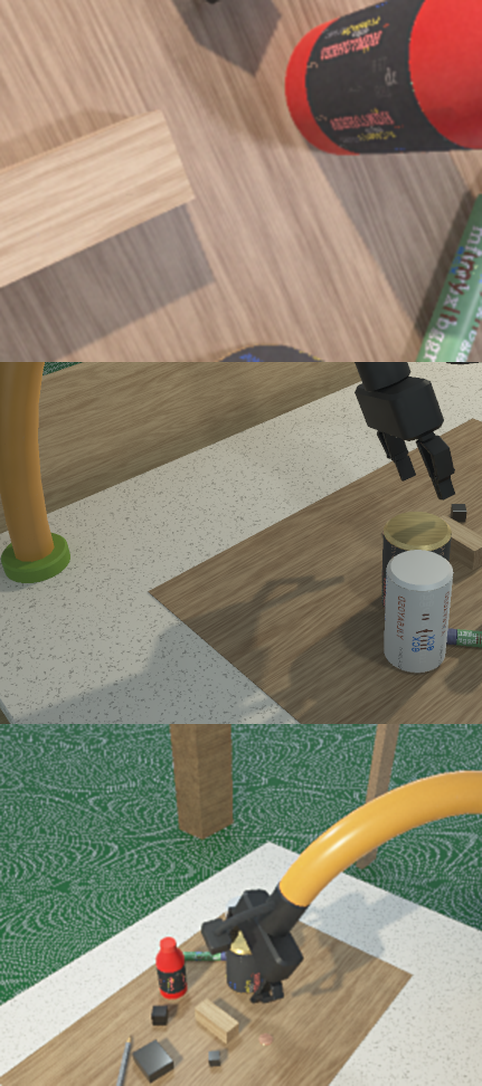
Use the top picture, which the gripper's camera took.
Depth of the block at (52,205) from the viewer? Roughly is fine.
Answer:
20 cm.
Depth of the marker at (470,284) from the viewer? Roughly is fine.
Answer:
29 cm.
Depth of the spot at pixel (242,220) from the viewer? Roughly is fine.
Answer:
26 cm.
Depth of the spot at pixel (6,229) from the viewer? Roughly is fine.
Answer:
20 cm.
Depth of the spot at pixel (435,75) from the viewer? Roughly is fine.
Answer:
20 cm.
